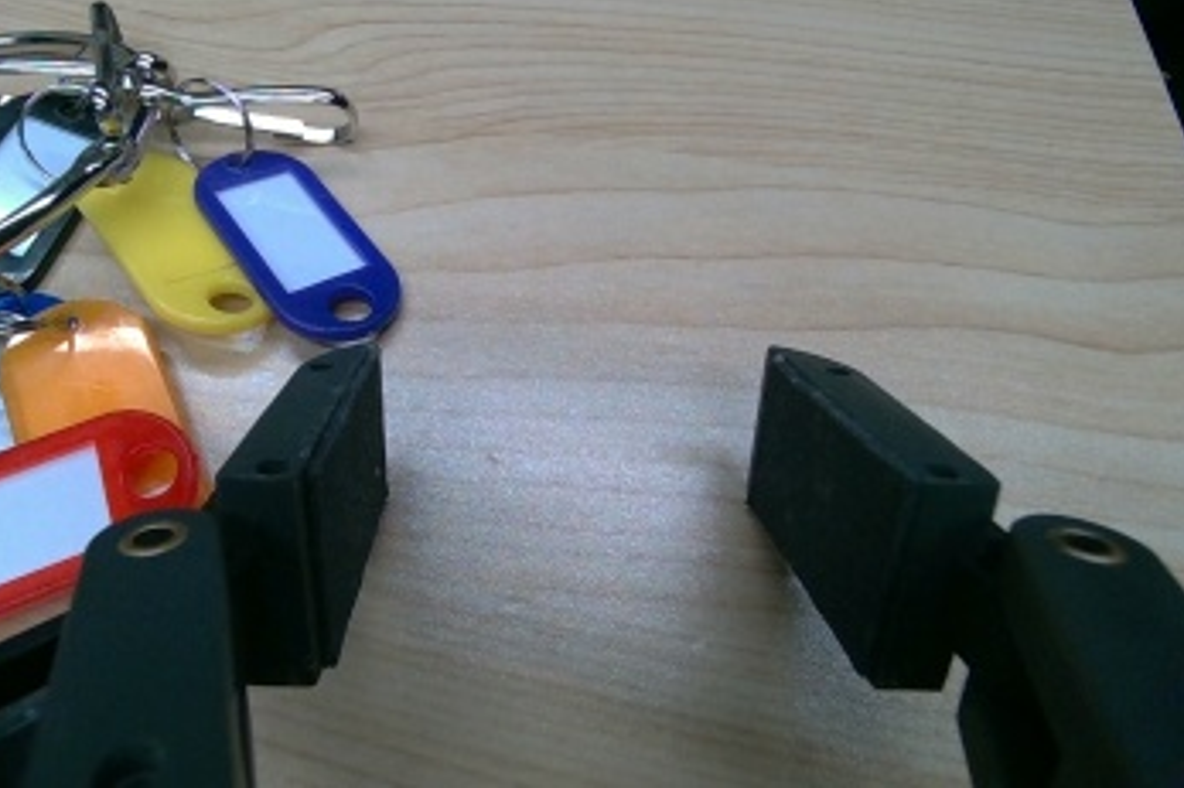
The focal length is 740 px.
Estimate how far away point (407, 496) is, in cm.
10.9
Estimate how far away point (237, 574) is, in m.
0.067
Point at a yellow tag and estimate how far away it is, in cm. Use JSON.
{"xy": [148, 220], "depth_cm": 12.4}
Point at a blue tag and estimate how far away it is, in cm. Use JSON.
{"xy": [312, 264], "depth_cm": 12.1}
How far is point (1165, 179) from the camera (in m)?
0.140
